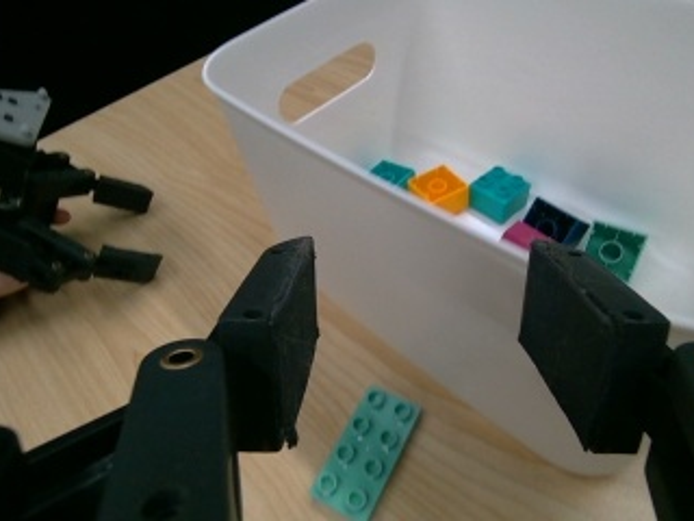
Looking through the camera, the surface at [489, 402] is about 8.7 inches away.
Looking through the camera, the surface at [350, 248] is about 8.5 inches away.
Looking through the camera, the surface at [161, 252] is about 14.7 inches away.
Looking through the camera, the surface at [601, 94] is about 10.3 inches away.
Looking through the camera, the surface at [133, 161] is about 18.0 inches away.
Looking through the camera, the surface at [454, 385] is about 9.4 inches away.
